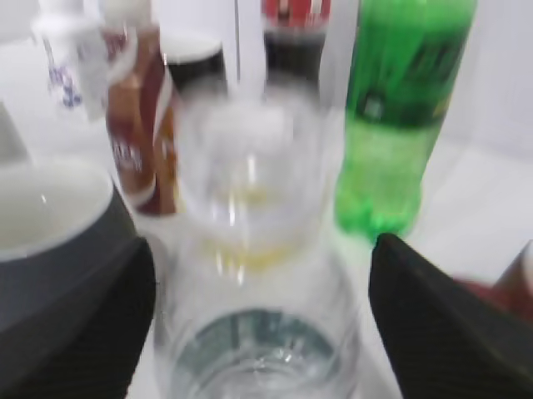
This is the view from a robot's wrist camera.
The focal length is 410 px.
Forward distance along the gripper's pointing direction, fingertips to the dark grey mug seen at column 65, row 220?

approx. 110 mm

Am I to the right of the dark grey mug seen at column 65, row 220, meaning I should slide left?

yes

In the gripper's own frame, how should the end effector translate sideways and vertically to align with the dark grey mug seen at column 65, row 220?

112 mm to the left, 43 mm down

